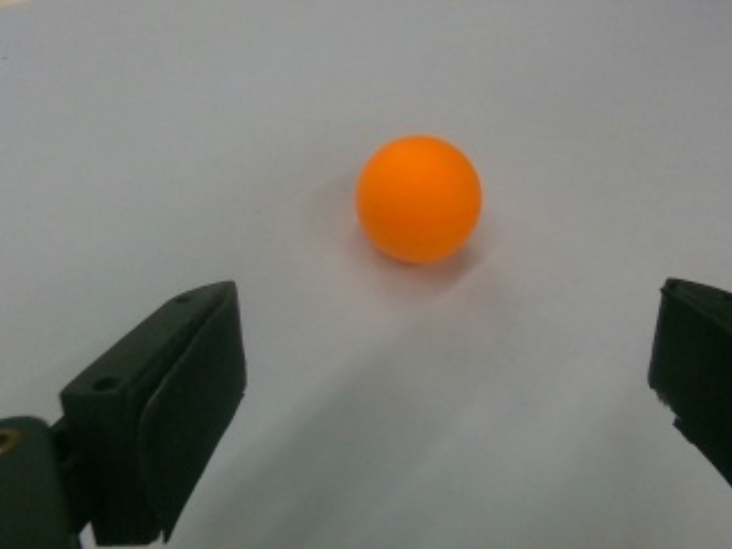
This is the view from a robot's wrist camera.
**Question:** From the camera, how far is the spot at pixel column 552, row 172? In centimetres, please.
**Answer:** Roughly 20.1 cm.

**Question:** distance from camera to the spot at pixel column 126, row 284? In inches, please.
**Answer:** It's roughly 6.1 in from the lens.

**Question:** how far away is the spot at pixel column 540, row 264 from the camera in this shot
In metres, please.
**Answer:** Roughly 0.173 m from the viewpoint.

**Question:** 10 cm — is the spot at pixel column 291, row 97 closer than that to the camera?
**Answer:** no

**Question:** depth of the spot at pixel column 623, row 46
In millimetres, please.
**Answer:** The camera is 263 mm from the spot at pixel column 623, row 46.

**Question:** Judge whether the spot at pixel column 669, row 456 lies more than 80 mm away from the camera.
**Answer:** yes

